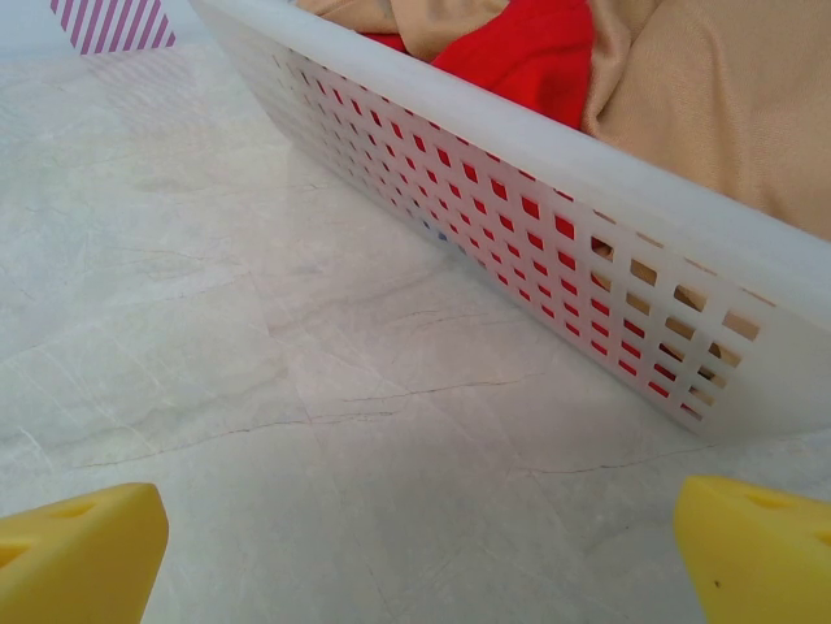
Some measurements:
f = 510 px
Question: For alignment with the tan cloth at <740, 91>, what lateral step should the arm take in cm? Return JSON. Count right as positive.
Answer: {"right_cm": 9.4}

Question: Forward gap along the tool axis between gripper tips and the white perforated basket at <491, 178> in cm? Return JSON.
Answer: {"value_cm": 6.5}

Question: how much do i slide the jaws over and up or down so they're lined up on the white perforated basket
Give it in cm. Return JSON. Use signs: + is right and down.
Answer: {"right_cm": 1.9, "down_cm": -4.6}

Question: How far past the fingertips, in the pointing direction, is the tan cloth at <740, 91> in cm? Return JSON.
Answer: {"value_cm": 9.3}

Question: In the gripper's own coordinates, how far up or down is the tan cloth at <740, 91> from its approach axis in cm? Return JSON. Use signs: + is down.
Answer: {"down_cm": -6.6}

